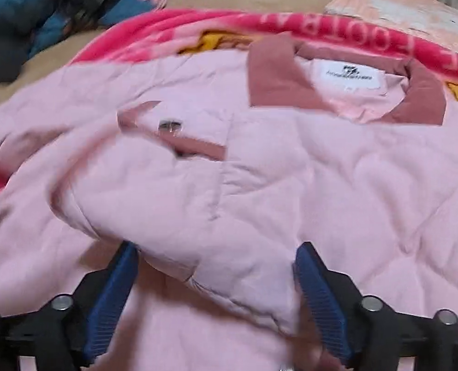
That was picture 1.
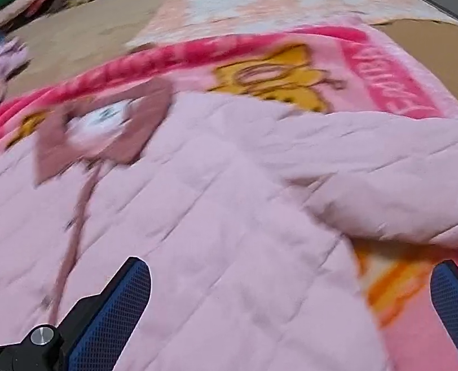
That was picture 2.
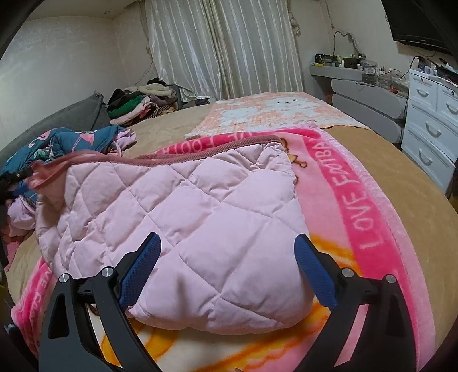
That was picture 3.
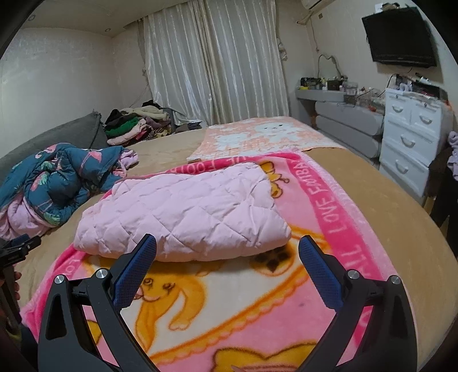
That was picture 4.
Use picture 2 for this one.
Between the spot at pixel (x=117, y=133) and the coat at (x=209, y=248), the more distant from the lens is the spot at pixel (x=117, y=133).
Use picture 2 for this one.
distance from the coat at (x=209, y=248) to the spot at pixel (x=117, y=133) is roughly 9.8 inches
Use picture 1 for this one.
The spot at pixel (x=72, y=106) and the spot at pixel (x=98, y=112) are 1.4 inches apart.
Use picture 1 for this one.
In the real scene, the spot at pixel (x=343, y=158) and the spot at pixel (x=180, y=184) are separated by 3.8 inches, point to point.
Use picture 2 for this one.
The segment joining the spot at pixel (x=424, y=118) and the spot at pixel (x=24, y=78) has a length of 40.4 inches.
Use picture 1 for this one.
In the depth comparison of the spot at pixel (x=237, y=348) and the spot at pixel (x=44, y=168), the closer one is the spot at pixel (x=237, y=348).
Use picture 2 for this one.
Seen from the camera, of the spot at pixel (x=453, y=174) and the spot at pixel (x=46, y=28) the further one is the spot at pixel (x=46, y=28).
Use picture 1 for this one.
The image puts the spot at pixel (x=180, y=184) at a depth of 6.0 inches.
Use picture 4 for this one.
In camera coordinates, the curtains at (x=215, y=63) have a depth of 83.8 inches.
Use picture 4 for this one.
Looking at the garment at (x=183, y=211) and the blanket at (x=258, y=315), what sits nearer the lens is the blanket.
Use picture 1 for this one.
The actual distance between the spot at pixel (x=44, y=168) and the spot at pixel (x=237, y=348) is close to 8.0 inches.
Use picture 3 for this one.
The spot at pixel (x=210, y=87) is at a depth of 90.6 inches.
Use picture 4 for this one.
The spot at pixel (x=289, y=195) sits 18.7 inches from the camera.
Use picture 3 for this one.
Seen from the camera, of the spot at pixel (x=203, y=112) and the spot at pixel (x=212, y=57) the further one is the spot at pixel (x=212, y=57).
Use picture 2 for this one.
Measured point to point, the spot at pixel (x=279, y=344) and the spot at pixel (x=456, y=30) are 28.4 inches apart.
